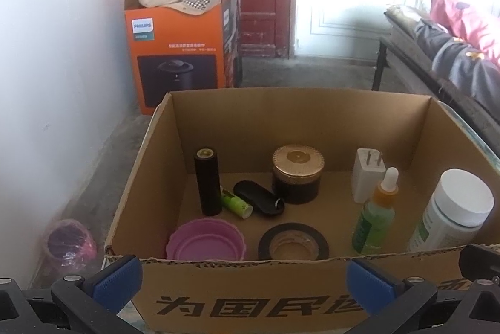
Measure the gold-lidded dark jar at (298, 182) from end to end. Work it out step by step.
True size ~ 6.4 cm
Edges: (298, 144), (298, 204)
Size in pixels = 204 - 144 = 60 px
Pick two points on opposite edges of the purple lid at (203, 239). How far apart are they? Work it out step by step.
True size ~ 6.7 cm
Edges: (169, 239), (244, 239)
Size in pixels = 244 - 169 = 75 px
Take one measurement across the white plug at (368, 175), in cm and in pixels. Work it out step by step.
True size ~ 6.1 cm
Edges: (362, 203), (374, 149)
Size in pixels = sqrt((374 - 362)**2 + (203 - 149)**2) = 55 px
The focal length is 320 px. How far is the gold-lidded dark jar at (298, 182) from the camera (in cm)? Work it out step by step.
Distance from the camera = focal length * true size / size in pixels = 320 * 6.4 / 60 = 34.1 cm
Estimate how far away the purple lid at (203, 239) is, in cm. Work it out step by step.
Distance from the camera = focal length * true size / size in pixels = 320 * 6.7 / 75 = 28.6 cm
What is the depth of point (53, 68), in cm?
83.0
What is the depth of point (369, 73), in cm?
179.1
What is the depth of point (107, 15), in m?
1.107
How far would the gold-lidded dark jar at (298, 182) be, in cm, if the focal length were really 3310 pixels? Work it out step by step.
Distance from the camera = focal length * true size / size in pixels = 3310 * 6.4 / 60 = 353.1 cm
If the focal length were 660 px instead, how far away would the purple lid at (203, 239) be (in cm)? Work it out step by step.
Distance from the camera = focal length * true size / size in pixels = 660 * 6.7 / 75 = 59.0 cm
